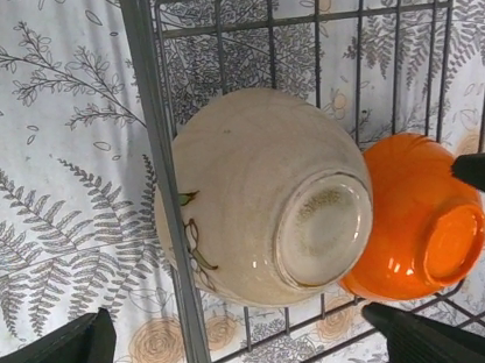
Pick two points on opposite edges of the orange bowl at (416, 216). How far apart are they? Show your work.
Physical size ≈ 10.2 cm
Edge pixels: (405, 300), (435, 142)
Apparent size = √((435 - 405)² + (300 - 142)²) = 161 px
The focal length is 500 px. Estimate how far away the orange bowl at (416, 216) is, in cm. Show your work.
Distance from the camera = focal length × physical size / apparent size = 500 × 10.2 / 161 = 31.7 cm
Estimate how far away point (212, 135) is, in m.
0.238
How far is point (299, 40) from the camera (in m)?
0.292
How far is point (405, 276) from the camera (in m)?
0.305
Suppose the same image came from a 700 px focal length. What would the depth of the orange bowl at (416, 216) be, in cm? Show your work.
Distance from the camera = focal length × physical size / apparent size = 700 × 10.2 / 161 = 44.3 cm
